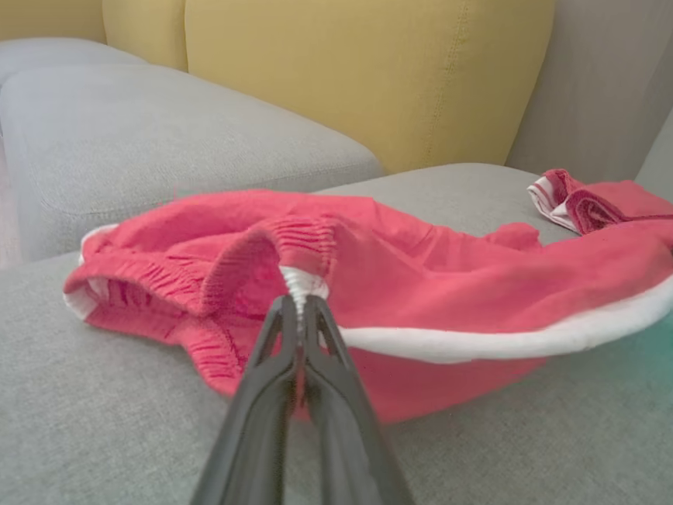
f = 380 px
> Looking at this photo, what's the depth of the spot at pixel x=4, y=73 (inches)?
~47.2 in.
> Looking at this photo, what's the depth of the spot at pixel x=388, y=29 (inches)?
~27.1 in.
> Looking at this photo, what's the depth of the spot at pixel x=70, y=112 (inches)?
~25.5 in.
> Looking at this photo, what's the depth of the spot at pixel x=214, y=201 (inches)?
~9.3 in.
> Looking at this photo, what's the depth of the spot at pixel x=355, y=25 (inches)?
~29.2 in.
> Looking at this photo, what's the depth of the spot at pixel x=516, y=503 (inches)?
~5.8 in.
